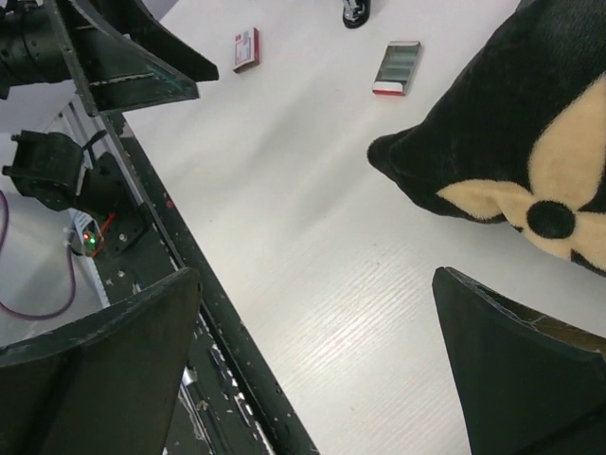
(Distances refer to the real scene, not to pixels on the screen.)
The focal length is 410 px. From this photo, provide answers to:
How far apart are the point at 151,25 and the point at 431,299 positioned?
14.64 inches

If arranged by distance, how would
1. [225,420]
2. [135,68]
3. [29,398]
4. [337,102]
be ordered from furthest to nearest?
[337,102] > [225,420] > [135,68] > [29,398]

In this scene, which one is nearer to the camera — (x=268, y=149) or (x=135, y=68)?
(x=135, y=68)

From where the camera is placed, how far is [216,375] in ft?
1.522

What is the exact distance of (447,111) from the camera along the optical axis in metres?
0.274

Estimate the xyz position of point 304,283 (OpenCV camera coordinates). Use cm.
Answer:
(0.2, 6.2, 45.2)

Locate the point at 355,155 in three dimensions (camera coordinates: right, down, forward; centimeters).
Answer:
(6.2, -8.3, 47.5)

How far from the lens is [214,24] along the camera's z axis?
0.685 metres

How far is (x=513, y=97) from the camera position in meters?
0.235

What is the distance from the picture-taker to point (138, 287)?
560 mm

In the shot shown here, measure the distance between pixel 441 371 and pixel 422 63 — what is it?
1.117 feet

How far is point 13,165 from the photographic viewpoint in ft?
1.675

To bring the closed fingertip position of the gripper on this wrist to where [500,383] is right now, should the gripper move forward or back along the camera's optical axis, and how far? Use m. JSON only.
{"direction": "back", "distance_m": 0.056}

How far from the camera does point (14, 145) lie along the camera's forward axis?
526mm

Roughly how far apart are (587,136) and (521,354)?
0.187 m

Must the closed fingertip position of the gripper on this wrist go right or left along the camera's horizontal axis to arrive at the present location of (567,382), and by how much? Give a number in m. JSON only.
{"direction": "right", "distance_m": 0.041}

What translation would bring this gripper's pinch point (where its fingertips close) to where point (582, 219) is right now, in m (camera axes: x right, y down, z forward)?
(0.169, -0.022, 0.096)

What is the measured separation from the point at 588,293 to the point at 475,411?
0.945ft

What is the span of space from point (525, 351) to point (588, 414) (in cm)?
2.0

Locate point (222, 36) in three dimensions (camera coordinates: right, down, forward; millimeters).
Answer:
(-130, -308, 664)

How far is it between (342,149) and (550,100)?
0.281 meters

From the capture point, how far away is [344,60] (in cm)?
53.0

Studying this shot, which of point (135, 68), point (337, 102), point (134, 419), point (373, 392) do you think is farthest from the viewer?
point (337, 102)

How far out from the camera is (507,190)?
0.887 ft

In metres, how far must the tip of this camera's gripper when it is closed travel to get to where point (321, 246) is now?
0.307

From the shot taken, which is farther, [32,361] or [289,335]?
[289,335]
